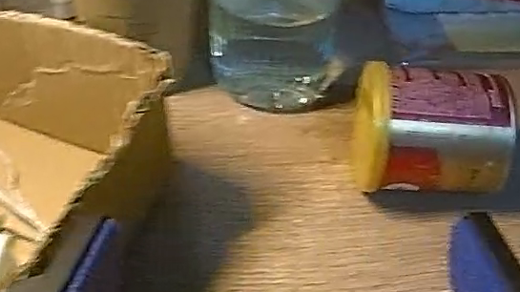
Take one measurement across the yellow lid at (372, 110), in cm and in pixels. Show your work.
True size ≈ 5.6 cm
Edges: (366, 192), (376, 61)
Apparent size = √((376 − 366)² + (192 − 61)²) = 131 px
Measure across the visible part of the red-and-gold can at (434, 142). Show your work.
True size ≈ 5.1 cm
Edges: (429, 190), (442, 69)
Apparent size = √((442 − 429)² + (190 − 69)²) = 122 px
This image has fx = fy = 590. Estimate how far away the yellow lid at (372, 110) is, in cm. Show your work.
Distance from the camera = focal length × true size / apparent size = 590 × 5.6 / 131 = 25.2 cm
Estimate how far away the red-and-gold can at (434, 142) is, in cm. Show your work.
Distance from the camera = focal length × true size / apparent size = 590 × 5.1 / 122 = 24.7 cm
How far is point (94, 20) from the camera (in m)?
0.262
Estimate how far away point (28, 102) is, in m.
0.255
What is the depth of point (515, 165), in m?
0.276
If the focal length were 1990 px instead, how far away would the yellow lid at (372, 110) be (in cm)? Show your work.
Distance from the camera = focal length × true size / apparent size = 1990 × 5.6 / 131 = 85.1 cm
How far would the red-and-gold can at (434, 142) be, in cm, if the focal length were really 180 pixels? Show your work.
Distance from the camera = focal length × true size / apparent size = 180 × 5.1 / 122 = 7.5 cm
